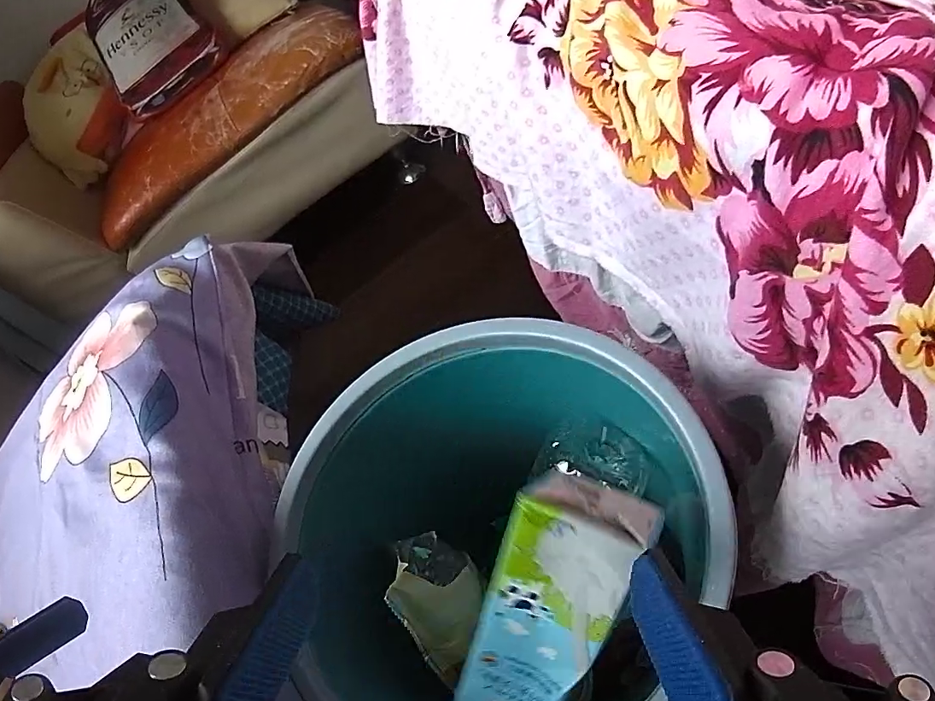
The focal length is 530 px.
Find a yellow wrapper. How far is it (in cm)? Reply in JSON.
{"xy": [435, 600], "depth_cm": 27.8}
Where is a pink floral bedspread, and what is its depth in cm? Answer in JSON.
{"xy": [865, 175], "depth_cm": 11.5}
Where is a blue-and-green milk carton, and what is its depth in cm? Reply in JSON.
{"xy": [549, 610], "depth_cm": 22.5}
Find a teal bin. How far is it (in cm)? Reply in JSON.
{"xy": [482, 327], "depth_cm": 27.8}
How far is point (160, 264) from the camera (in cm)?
38.5
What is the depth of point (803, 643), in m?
0.379
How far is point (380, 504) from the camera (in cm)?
32.9
